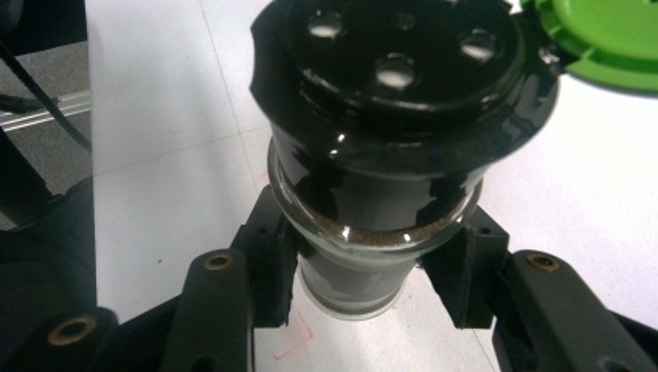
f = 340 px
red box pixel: Not in the image
